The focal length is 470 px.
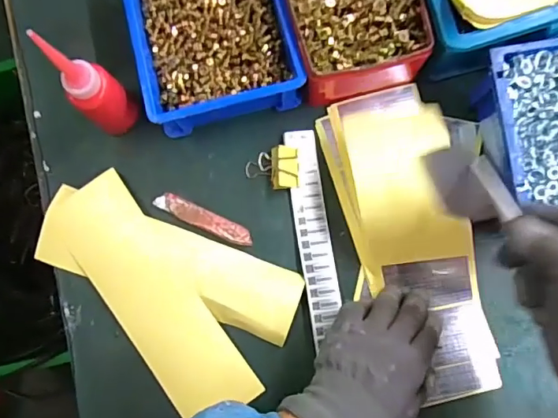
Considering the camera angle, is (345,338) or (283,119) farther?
(283,119)

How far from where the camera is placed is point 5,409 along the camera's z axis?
1.167m

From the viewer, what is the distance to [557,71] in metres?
0.421

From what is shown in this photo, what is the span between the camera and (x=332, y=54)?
17.31 inches

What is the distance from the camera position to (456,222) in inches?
16.19

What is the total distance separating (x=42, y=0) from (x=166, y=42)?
17.0 cm

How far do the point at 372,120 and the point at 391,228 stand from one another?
0.106m

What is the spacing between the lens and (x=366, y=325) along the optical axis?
1.335 feet

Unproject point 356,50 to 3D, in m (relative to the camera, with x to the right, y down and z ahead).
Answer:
(0.068, -0.141, 0.442)

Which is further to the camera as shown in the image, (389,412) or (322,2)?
(322,2)

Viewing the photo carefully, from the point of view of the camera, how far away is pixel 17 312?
1.004 m

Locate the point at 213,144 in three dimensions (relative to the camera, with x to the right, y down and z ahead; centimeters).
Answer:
(-6.8, -6.6, 49.2)

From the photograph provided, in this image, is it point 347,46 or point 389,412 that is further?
point 347,46

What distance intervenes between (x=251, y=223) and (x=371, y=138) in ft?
0.455

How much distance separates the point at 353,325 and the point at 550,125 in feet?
0.768

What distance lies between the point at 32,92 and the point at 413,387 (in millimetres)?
471

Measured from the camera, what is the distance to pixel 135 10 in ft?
1.446

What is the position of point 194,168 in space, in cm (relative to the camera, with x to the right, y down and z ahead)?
(-8.8, -4.2, 48.3)

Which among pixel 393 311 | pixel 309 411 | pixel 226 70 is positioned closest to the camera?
pixel 309 411

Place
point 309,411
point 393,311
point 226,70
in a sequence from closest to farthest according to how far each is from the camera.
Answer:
point 309,411
point 393,311
point 226,70

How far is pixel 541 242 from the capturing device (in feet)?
1.057

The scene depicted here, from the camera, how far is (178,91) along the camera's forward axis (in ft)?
1.479

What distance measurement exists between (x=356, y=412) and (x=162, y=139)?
320 mm
